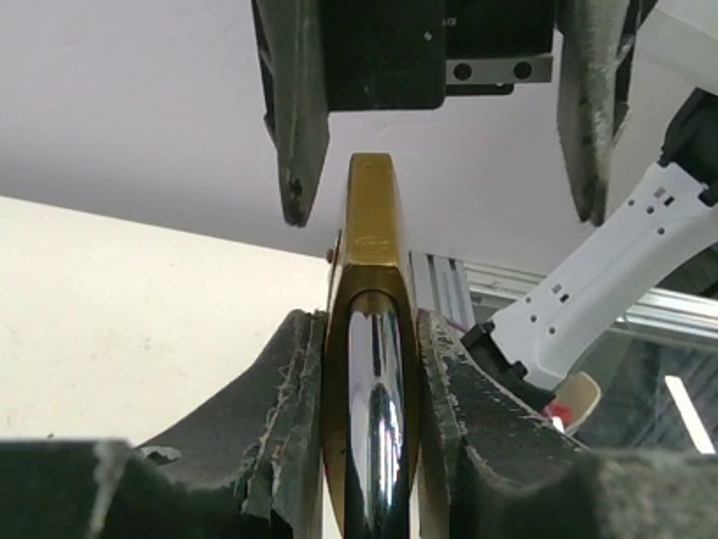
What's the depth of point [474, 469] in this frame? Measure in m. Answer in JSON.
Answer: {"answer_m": 0.064}
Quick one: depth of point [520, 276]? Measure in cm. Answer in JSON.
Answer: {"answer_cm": 90.6}
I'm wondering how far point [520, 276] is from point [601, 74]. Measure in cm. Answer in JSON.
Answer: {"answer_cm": 76.3}
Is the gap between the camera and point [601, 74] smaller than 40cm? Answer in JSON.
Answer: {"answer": true}
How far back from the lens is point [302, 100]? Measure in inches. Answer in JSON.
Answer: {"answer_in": 6.9}
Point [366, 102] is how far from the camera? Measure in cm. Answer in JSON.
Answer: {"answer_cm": 23.1}
